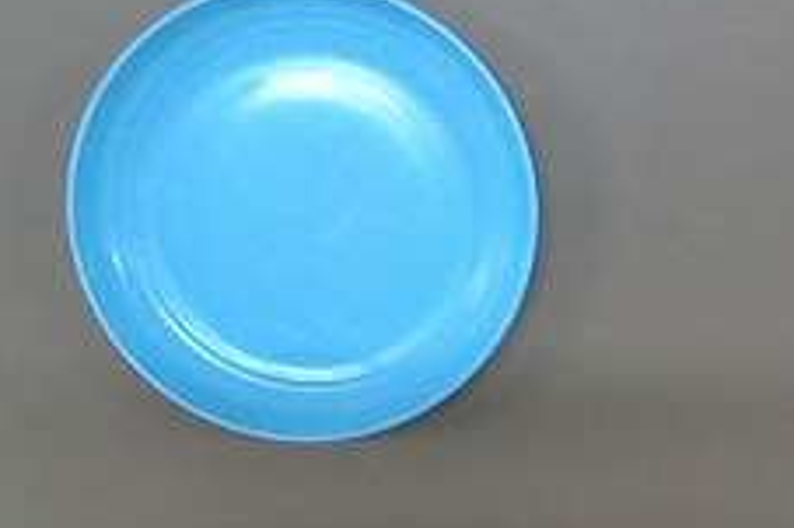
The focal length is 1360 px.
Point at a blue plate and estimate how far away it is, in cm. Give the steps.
Location: (302, 201)
Edge pixels: (71, 209), (536, 209)
Size in pixels = 536 - 71 = 465 px
Real size ~ 19.6 cm
Depth = focal length * real size / size in pixels = 1360 * 19.6 / 465 = 57.3 cm
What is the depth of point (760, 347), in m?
0.615
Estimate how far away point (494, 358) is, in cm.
61.2
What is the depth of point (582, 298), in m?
0.608
